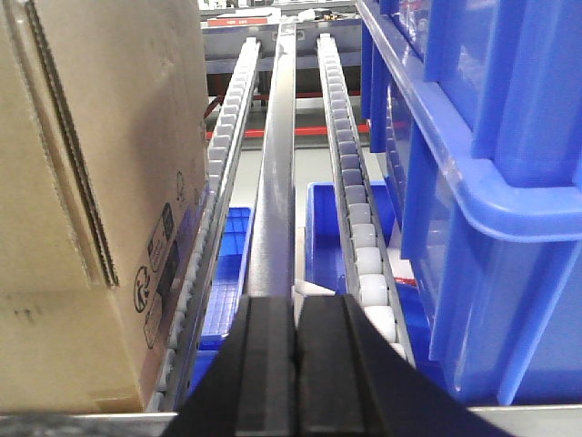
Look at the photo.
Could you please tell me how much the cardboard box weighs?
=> I'm sorry, but I can't tell the box's weight from this photo.
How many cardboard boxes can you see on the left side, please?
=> There is one cardboard box visible on the left side.
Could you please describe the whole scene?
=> The view looks along metal rails fitted with rows of small rollers, as on a storage rack. A brown cardboard box stands on the left and blue plastic containers are on the right, with more blue plastic visible below the rails. Dark gripper fingers reach in from the bottom of the picture.
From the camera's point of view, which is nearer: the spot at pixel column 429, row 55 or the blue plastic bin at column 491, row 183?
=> blue plastic bin at column 491, row 183
